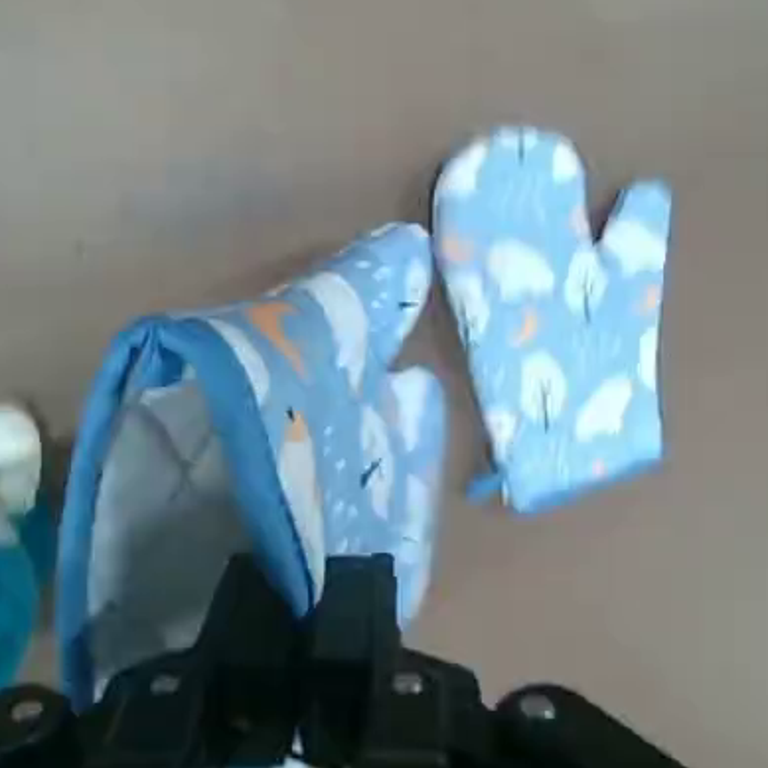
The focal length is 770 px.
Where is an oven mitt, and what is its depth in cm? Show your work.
Pixel: (555, 307)
Edges: (551, 135), (551, 506)
Span in the image = 506 - 135 = 371 px
Actual span: about 25.8 cm
Distance from the camera = focal length * actual span / span in the image = 770 * 25.8 / 371 = 53.5 cm
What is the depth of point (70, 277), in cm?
44.7
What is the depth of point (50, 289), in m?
0.446
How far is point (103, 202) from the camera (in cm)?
44.3
